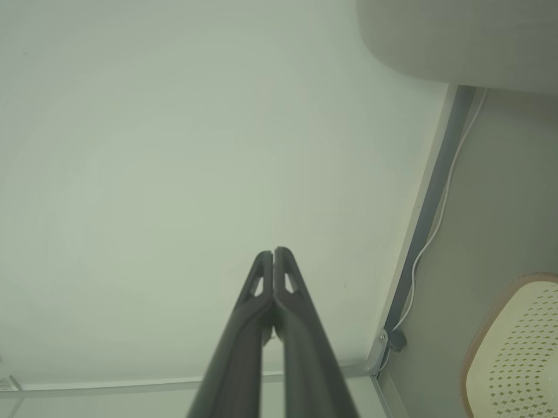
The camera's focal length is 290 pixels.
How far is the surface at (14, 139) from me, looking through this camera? 569 mm
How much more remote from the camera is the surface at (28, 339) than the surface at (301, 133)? 124 mm
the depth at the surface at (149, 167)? 641 mm
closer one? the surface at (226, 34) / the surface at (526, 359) the surface at (526, 359)
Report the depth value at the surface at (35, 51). 515 mm
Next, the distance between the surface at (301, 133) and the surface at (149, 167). 350 mm
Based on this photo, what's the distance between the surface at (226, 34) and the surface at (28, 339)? 1000 mm
